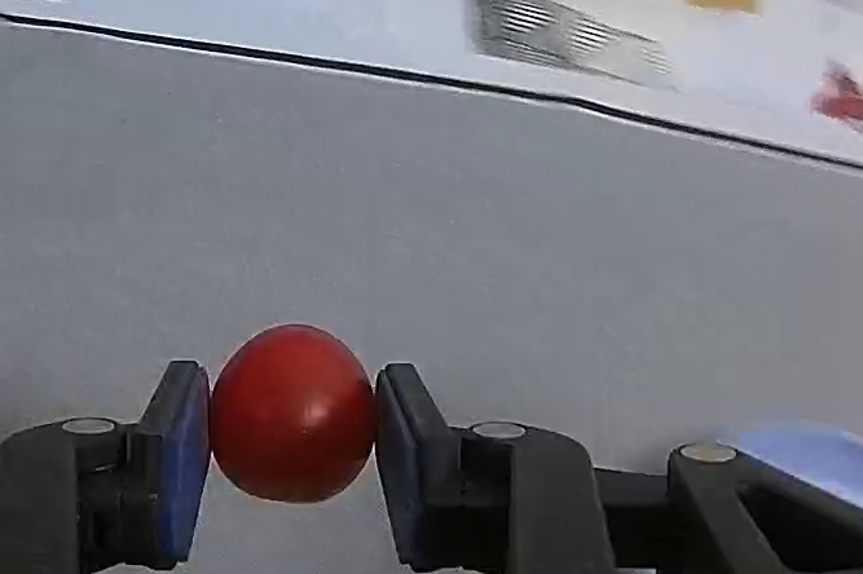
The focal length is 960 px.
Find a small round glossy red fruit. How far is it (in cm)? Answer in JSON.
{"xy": [291, 406], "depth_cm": 13.8}
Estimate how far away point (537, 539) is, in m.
0.079
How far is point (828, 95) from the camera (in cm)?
54.3
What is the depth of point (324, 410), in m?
0.138
